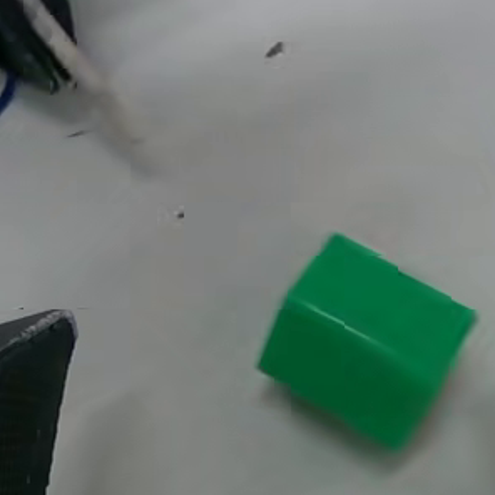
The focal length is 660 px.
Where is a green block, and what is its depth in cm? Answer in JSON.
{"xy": [365, 340], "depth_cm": 10.4}
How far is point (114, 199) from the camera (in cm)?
15.4
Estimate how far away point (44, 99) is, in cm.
17.1
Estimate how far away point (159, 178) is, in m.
0.156
